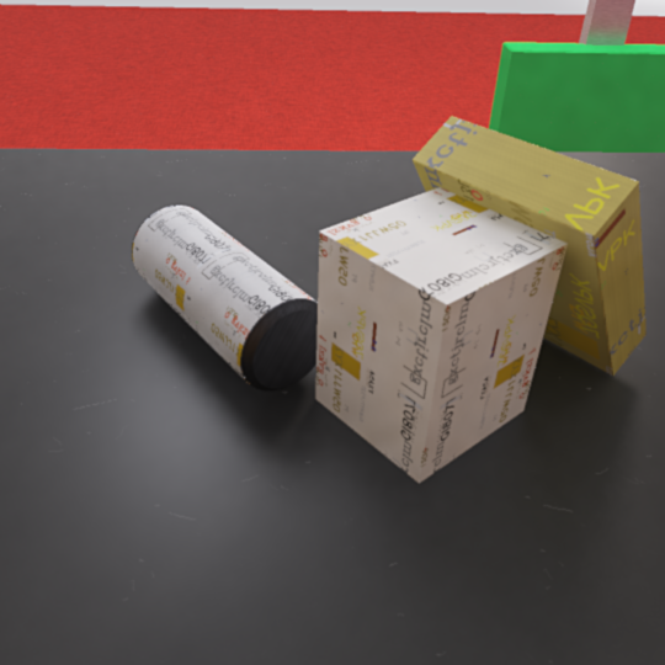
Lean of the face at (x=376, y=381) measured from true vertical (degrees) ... 0°
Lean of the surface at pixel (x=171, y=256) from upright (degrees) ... 43°
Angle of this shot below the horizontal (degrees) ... 36°
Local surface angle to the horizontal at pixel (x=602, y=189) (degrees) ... 33°
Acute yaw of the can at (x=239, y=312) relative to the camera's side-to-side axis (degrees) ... 53°
